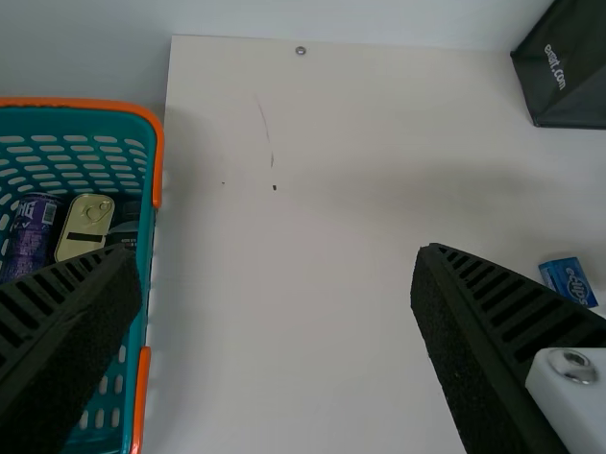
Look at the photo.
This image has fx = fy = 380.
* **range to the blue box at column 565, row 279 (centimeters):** 40.2
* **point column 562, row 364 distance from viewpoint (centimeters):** 6.2
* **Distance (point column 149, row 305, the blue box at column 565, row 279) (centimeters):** 43.7
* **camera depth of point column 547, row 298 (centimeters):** 8.2
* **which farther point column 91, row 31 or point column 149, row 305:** point column 91, row 31
